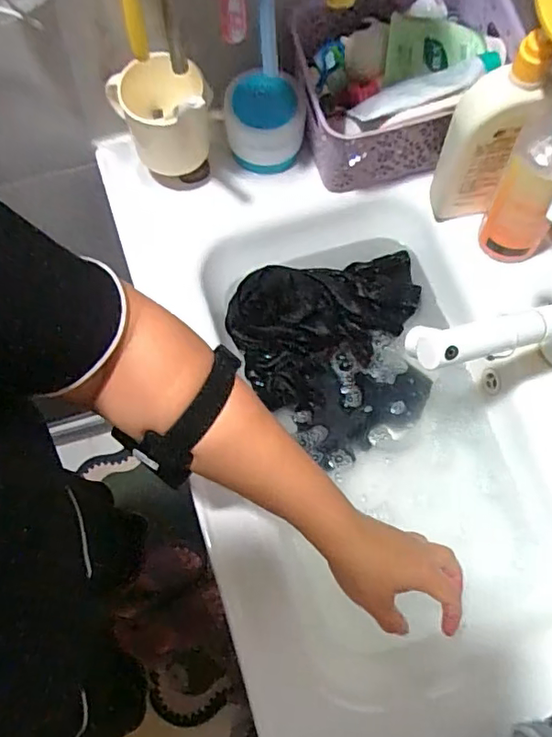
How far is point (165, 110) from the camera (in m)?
0.562
